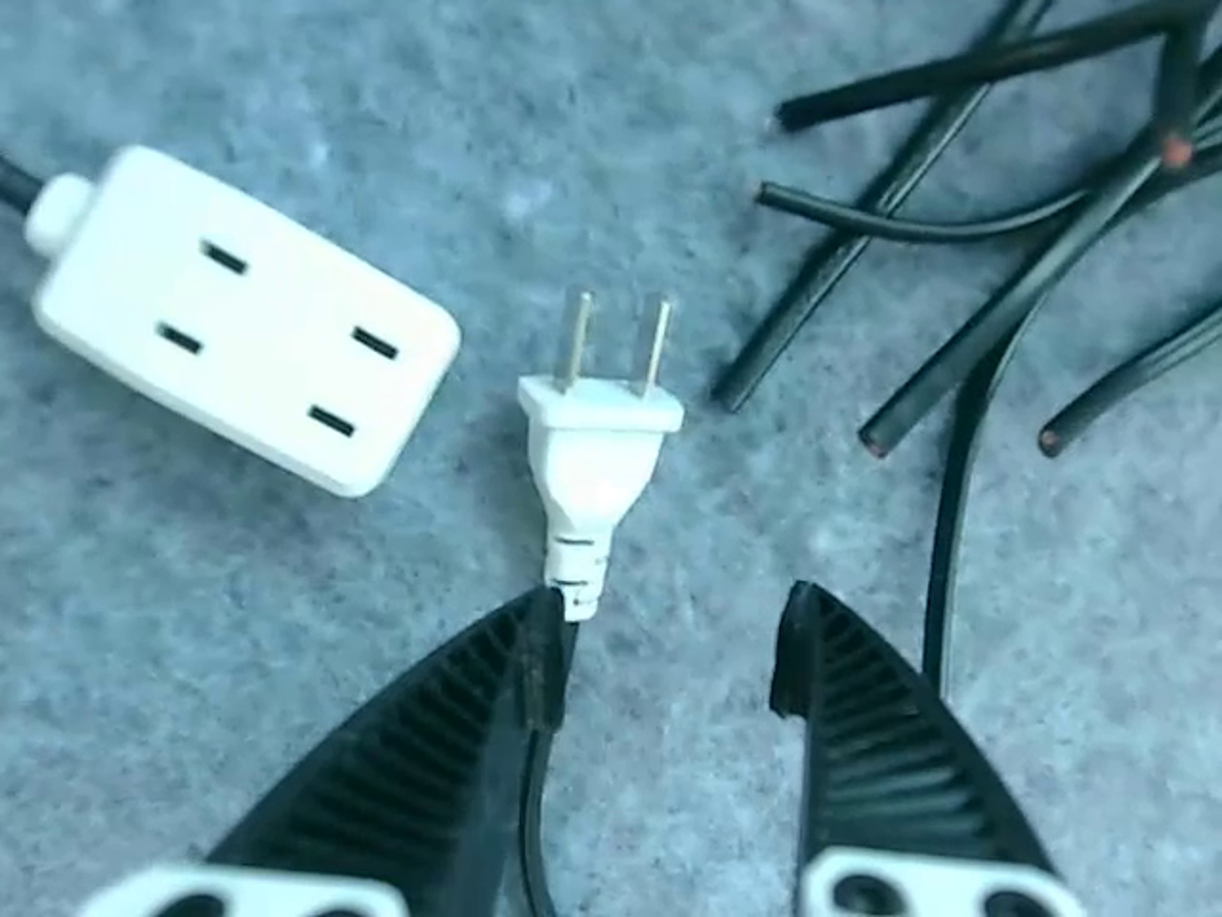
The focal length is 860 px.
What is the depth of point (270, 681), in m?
0.142
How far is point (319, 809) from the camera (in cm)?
8.6
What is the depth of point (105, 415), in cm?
13.2
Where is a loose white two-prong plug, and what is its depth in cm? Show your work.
Location: (598, 447)
Edge pixels: (530, 464), (661, 447)
Apparent span = √((661 - 530)² + (464 - 447)²) = 132 px
Physical span ≈ 2.0 cm
Depth = focal length × physical span / apparent span = 860 × 2.0 / 132 = 13.0 cm
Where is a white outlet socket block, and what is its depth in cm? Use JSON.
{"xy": [241, 316], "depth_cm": 11.4}
